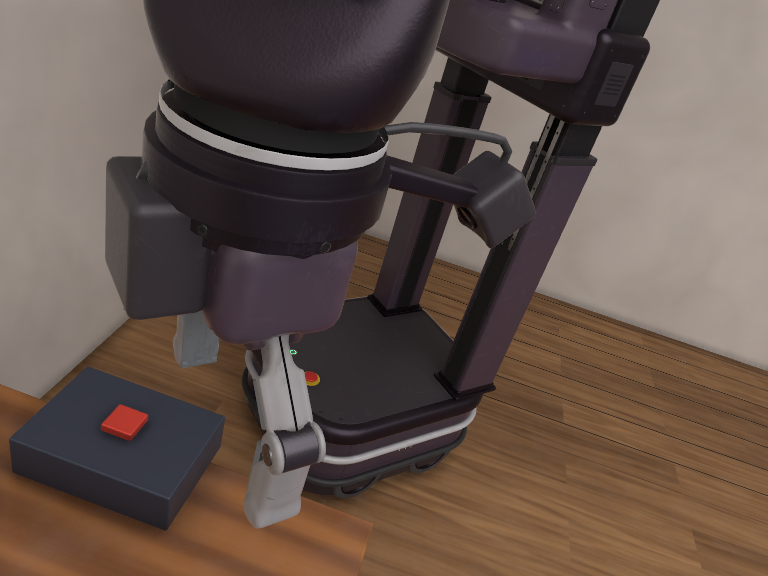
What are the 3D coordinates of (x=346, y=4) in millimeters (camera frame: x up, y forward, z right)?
(63, 135, -8)

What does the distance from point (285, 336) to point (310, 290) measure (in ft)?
0.069

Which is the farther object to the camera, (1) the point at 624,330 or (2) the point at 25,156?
(1) the point at 624,330

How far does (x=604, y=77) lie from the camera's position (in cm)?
108.6

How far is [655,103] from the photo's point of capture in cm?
220.8

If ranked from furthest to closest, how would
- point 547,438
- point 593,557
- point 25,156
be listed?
point 547,438 > point 593,557 > point 25,156

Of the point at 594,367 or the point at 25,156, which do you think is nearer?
the point at 25,156

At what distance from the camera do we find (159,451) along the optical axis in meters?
0.508

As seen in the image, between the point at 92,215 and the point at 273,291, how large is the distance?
4.912 feet

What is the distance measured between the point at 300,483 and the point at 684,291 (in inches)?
104.72

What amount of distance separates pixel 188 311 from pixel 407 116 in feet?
7.767

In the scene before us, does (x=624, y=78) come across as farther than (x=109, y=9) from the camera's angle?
No

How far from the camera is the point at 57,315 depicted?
148.5 centimetres

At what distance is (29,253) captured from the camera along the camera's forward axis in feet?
4.276

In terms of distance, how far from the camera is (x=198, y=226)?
0.155 meters

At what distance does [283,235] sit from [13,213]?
128.9 centimetres

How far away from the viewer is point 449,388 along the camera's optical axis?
153.5cm

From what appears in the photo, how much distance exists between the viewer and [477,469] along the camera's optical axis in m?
1.711

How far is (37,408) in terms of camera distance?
1.848ft

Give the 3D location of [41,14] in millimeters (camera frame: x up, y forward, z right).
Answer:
(501, 1110, -627)

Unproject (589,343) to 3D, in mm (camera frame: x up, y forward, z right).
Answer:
(-223, 2430, 824)

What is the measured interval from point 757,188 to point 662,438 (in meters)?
1.019

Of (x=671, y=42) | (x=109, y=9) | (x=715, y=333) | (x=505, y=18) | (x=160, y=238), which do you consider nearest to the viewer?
(x=160, y=238)
